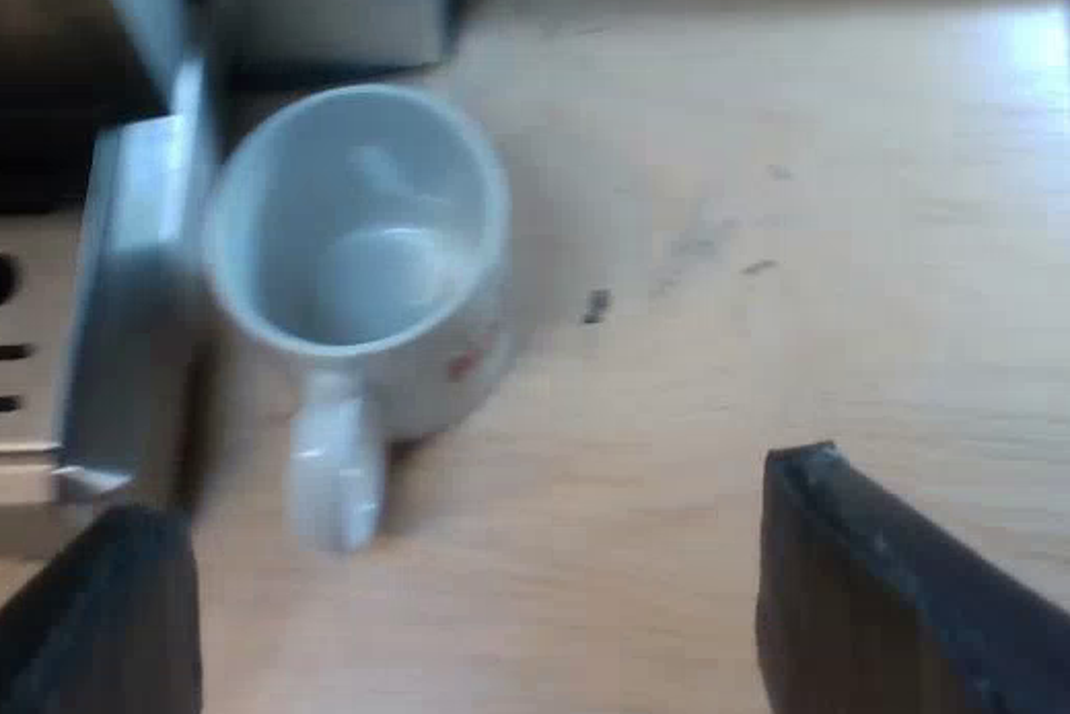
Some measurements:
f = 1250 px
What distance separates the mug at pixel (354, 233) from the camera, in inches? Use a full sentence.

From where the picture was taken, the mug at pixel (354, 233) is about 16.9 inches away.

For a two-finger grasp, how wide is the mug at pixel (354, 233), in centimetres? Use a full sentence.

The mug at pixel (354, 233) is approximately 7.1 centimetres in width.

